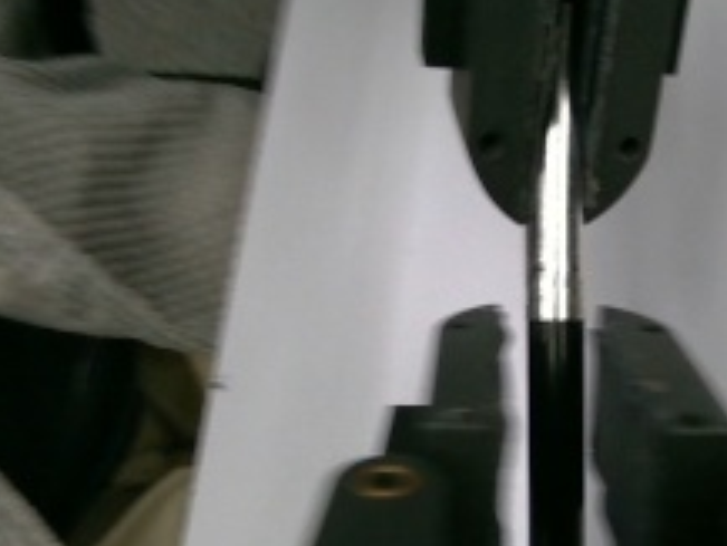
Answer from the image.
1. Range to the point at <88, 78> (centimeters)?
About 32.8 cm.
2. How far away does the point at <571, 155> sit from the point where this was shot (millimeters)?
About 76 mm.
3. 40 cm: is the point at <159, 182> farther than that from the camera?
No.
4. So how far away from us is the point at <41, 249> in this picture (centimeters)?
About 26.2 cm.
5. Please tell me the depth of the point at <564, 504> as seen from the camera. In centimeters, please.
About 9.5 cm.
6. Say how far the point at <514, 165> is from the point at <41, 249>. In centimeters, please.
About 22.1 cm.
